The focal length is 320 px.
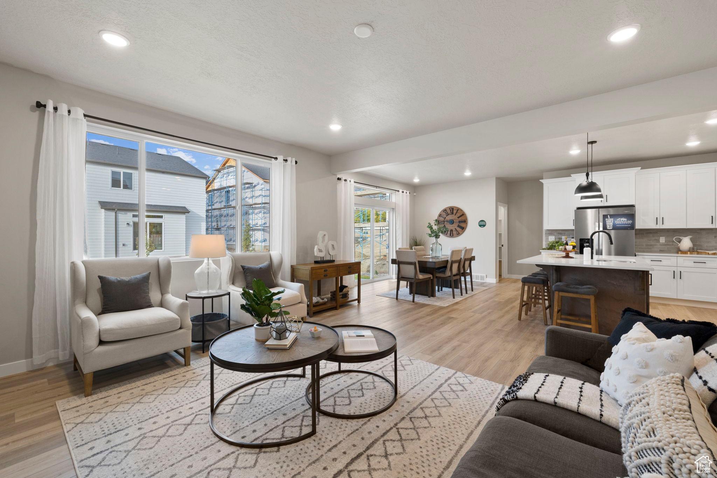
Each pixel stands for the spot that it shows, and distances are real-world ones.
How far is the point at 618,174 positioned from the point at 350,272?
5266 millimetres

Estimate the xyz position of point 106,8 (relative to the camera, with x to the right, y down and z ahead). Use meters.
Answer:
(-1.62, -1.48, 2.03)

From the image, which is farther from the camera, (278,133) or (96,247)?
(278,133)

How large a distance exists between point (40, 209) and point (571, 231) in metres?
8.57

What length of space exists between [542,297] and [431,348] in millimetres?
2137

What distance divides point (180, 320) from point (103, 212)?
1.55 metres

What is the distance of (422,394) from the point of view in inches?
94.3

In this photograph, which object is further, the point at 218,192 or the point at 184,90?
the point at 218,192

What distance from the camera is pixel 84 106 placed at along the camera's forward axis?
313 centimetres

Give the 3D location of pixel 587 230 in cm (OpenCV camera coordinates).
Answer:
(446, -16, 616)

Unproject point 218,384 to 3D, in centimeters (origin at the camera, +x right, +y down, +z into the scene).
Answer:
(-113, 118, 255)

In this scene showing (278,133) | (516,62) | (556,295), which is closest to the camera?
(516,62)

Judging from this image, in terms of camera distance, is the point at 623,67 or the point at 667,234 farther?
the point at 667,234

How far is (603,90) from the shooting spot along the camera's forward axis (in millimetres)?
3068

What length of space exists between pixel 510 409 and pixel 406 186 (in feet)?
25.4

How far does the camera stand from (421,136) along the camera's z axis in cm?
456

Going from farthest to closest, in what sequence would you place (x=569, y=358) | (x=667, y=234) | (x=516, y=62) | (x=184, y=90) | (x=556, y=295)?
1. (x=667, y=234)
2. (x=556, y=295)
3. (x=184, y=90)
4. (x=516, y=62)
5. (x=569, y=358)

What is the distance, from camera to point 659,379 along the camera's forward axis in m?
1.15

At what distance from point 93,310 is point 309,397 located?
2179 millimetres

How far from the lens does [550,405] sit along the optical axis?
1420mm

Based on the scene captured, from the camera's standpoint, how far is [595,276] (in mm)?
3707

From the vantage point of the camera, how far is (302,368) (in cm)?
284

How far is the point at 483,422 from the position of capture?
204 centimetres
